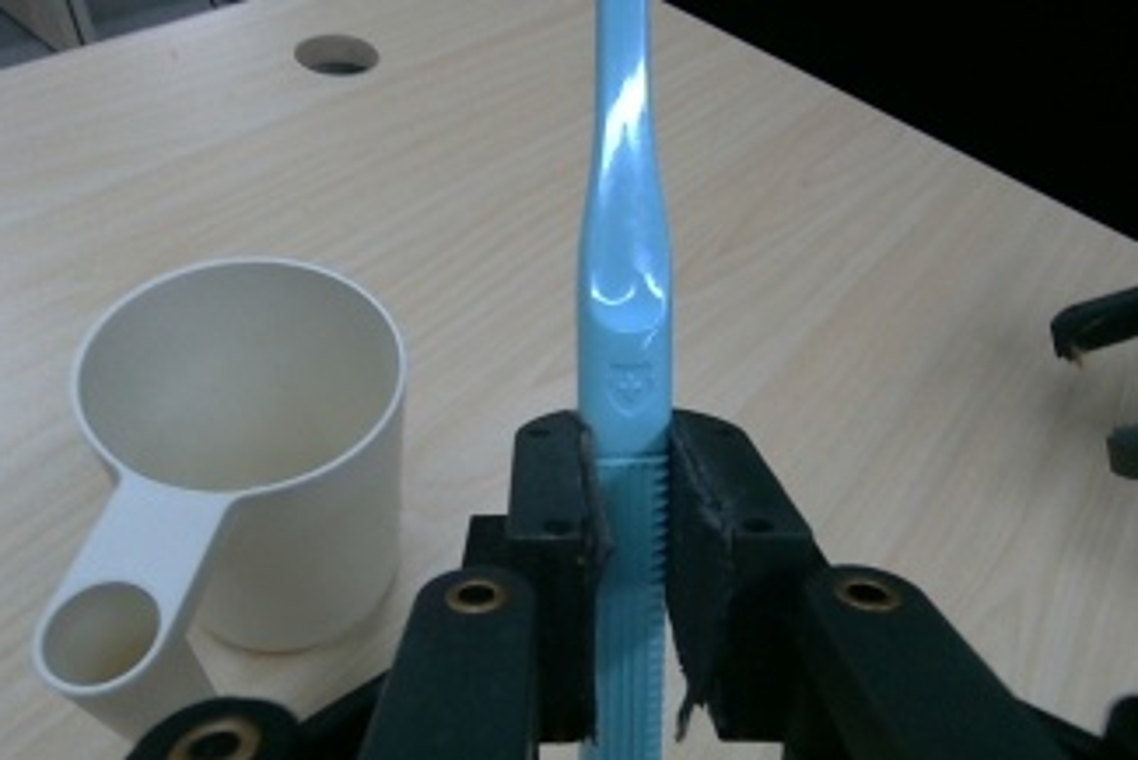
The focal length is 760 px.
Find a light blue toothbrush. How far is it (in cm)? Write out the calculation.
Pixel: (625, 264)
Edges: (586, 420), (670, 420)
Span in pixels = 670 - 586 = 84 px
Actual span ≈ 1.1 cm
Distance = focal length × actual span / span in pixels = 760 × 1.1 / 84 = 10.0 cm
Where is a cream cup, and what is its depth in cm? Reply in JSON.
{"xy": [243, 436], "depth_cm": 23.4}
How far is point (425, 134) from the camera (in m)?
0.421
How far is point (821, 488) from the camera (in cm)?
31.0
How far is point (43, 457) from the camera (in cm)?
26.4
